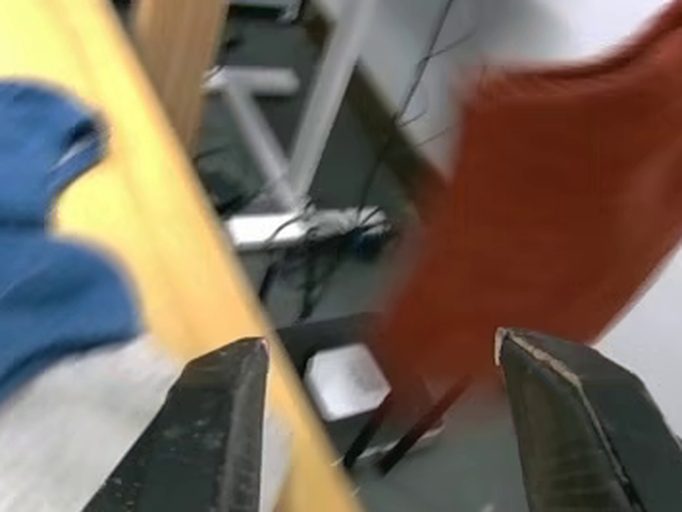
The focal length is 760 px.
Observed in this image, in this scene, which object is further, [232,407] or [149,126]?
[149,126]

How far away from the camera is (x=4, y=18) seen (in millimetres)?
402

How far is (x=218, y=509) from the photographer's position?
6.6 centimetres

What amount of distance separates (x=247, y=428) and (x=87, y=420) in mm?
174

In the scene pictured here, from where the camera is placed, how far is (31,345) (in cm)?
24.8

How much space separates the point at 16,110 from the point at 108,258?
0.336 ft

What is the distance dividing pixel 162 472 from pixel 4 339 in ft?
0.67

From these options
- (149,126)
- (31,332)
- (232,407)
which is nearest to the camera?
(232,407)

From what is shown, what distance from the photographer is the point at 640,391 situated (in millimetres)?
76

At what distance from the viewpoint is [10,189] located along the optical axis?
1.002 ft

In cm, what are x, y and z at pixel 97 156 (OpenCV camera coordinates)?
(-11.2, -4.6, 34.3)

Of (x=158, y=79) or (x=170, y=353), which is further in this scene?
(x=158, y=79)

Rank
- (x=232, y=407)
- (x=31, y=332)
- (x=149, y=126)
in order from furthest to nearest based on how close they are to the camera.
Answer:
(x=149, y=126) → (x=31, y=332) → (x=232, y=407)

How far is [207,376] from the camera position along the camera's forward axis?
0.09 m

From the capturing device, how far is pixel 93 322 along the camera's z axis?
0.875 ft

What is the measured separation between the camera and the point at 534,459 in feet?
0.30

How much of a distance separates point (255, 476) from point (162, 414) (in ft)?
0.05

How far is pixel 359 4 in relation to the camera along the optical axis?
1115 millimetres

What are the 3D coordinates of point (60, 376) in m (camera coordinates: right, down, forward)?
(-0.094, 0.040, 0.248)

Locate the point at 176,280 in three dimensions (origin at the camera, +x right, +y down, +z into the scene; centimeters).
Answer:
(-6.8, 1.0, 30.5)

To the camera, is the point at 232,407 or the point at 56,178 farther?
the point at 56,178

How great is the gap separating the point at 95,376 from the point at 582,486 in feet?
0.68
